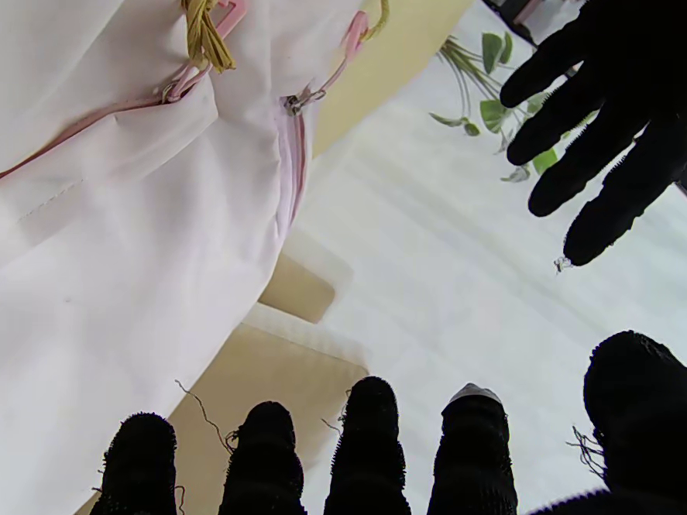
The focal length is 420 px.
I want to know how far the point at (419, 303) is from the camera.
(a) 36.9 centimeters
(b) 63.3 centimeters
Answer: b
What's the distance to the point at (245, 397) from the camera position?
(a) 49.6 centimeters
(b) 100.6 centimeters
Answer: a
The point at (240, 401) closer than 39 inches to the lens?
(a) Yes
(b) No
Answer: a
